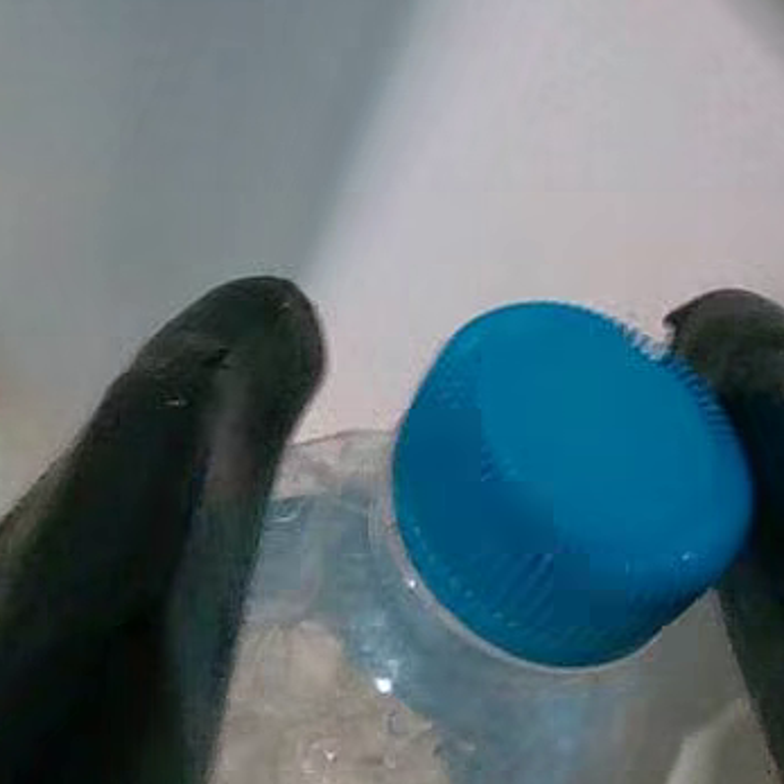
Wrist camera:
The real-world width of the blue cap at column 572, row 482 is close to 2.9 cm.
